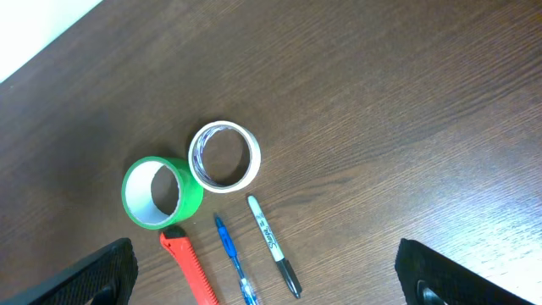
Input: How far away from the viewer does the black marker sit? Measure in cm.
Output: Around 33.6cm.
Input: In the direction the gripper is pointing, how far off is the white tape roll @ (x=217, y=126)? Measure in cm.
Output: 26.3cm forward.
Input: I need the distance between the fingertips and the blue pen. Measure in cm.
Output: approx 27.7cm
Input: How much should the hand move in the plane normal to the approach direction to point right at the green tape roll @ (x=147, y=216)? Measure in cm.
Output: Shift 15.8cm to the left and 15.3cm down.
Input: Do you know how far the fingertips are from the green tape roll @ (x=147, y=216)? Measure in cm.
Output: Something like 30.7cm.
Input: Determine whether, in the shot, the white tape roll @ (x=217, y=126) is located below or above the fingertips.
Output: The white tape roll @ (x=217, y=126) appears above the fingertips in the shot.
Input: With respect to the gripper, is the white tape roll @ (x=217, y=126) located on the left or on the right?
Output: I'd say left.
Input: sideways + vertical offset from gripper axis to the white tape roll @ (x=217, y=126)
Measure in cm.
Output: Shift 6.8cm to the left and 4.7cm down.
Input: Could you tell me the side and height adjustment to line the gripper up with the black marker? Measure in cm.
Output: Approximately 1.7cm to the right and 19.3cm down.
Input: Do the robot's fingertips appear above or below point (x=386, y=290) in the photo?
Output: The robot's fingertips appear above point (x=386, y=290) in the photo.
